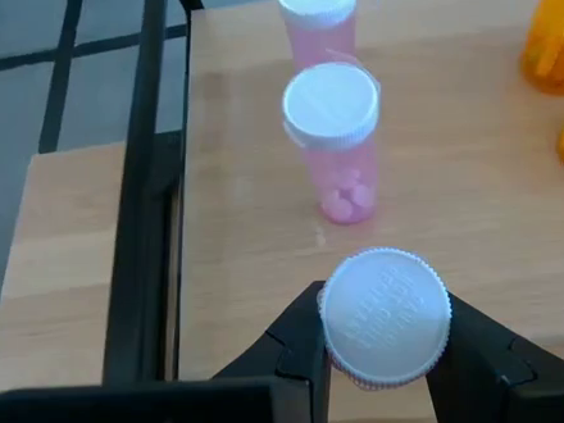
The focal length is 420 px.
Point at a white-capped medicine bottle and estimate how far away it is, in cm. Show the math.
Location: (383, 318)
Opposite edges: (372, 249), (400, 383)
Apparent span = sqrt((400 - 372)**2 + (383 - 249)**2) = 137 px
Real span ~ 2.8 cm
Depth = focal length * real span / apparent span = 420 * 2.8 / 137 = 8.6 cm
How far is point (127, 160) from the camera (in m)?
0.15
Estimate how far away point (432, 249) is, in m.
0.16
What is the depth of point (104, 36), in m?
1.75
